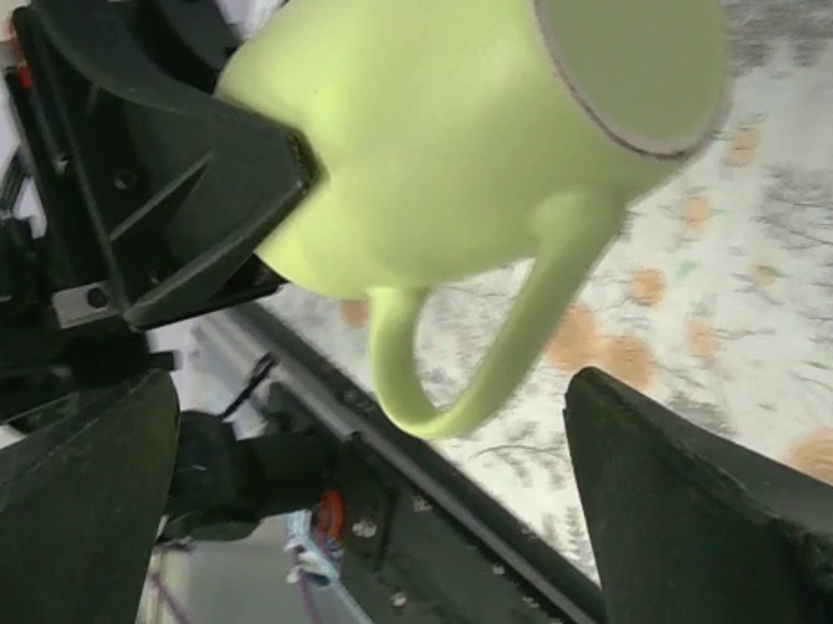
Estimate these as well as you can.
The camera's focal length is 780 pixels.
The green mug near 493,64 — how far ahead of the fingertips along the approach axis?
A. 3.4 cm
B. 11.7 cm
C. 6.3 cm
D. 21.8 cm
A.
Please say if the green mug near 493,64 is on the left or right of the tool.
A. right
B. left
A.
